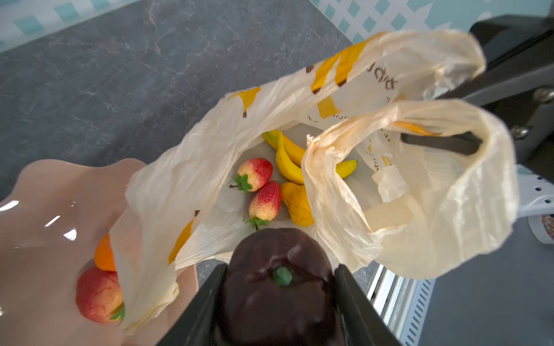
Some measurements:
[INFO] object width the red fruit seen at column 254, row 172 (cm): 5.2
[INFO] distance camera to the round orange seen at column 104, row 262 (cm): 22.4
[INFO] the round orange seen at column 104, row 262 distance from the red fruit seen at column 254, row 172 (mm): 209
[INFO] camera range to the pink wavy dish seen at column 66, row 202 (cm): 24.7
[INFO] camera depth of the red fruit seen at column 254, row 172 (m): 0.317
